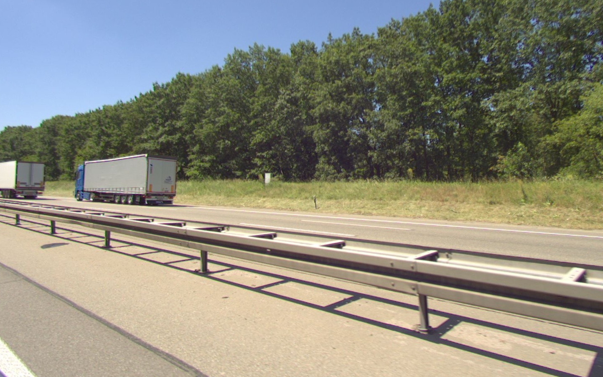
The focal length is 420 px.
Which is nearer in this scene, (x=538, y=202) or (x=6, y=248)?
(x=6, y=248)

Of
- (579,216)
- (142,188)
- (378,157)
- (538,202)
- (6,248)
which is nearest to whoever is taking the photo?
(6,248)

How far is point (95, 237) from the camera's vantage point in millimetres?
11808

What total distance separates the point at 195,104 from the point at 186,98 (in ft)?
24.4

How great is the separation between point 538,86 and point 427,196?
14.3 metres

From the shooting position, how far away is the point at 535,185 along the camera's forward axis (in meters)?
23.7

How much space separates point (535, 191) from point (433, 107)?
22.9 m

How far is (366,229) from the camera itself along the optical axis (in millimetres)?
16616

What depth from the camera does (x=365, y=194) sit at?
3055cm

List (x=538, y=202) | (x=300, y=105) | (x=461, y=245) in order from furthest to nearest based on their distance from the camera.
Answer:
(x=300, y=105)
(x=538, y=202)
(x=461, y=245)

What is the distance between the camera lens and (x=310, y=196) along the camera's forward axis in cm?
3390

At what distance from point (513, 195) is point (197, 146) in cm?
5694

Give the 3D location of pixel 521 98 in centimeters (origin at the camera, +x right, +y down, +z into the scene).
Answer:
(1983, -792, 3612)

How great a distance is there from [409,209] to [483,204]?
4541 mm

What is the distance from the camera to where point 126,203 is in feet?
121

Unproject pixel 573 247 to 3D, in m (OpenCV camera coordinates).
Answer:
(7.81, 1.64, 11.57)

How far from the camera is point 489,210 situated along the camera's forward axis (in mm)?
22798

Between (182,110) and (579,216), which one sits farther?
(182,110)

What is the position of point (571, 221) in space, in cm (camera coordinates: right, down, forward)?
(1306, 156, 1946)

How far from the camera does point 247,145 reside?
66109 mm

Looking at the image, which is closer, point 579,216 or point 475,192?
point 579,216

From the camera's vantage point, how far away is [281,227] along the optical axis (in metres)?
16.8

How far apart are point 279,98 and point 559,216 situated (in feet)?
133
